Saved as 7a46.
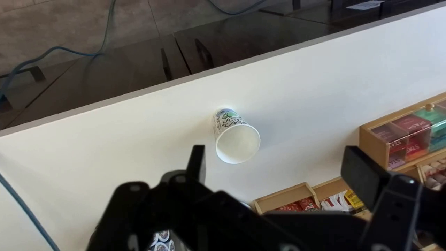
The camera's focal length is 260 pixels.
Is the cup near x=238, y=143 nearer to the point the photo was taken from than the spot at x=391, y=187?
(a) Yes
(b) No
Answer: b
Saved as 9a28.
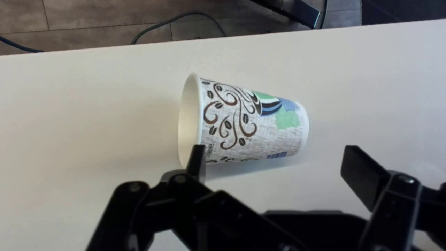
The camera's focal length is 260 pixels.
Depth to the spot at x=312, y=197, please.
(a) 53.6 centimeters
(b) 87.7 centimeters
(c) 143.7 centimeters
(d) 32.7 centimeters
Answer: d
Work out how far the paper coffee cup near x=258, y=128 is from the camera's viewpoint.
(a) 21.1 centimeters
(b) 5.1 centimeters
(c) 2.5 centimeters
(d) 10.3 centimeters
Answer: a
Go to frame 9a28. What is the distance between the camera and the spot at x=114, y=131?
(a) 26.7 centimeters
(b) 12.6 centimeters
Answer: a
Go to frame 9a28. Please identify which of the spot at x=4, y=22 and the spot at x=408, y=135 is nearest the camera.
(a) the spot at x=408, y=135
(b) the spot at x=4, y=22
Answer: a
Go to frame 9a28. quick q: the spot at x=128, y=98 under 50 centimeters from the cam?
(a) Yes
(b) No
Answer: a
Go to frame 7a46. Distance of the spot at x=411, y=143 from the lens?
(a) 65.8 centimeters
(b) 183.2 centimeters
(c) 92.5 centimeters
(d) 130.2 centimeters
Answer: a
